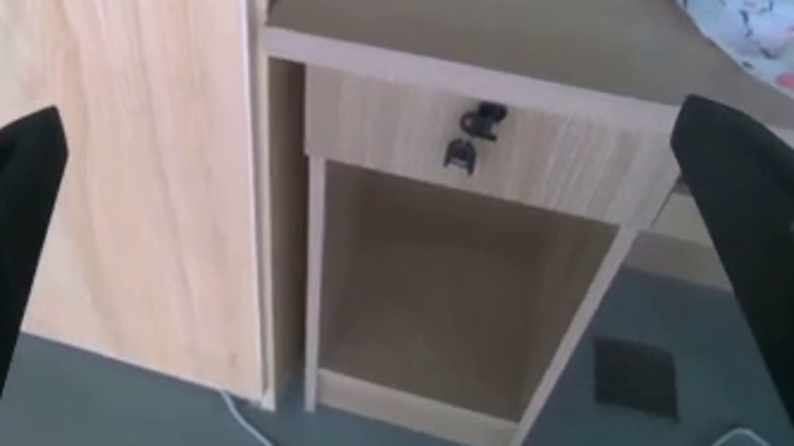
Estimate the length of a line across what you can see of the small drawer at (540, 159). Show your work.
Actual size ≈ 28.6 cm
Opposite edges: (307, 116), (673, 184)
Apparent size = √((673 - 307)² + (184 - 116)²) = 372 px
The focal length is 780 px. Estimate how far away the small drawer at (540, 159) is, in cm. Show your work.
Depth = focal length × actual size / apparent size = 780 × 28.6 / 372 = 60.0 cm
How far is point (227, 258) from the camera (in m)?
0.80
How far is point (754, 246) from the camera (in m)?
0.11
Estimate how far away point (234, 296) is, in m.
0.85
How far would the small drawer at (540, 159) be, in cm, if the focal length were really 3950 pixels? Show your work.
Depth = focal length × actual size / apparent size = 3950 × 28.6 / 372 = 303.7 cm
